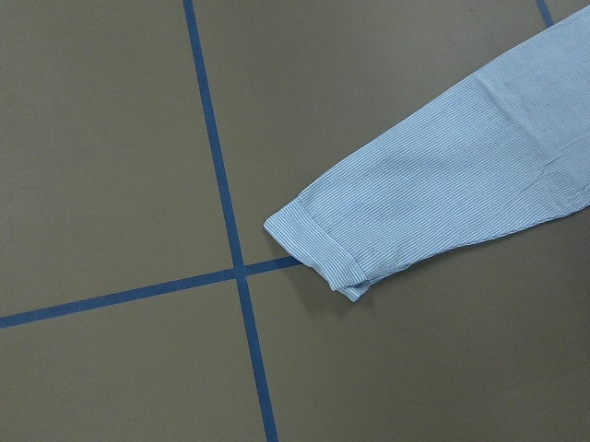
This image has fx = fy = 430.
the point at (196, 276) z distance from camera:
0.40 m.
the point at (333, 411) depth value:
0.38 m.
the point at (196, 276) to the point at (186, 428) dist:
0.13 m.
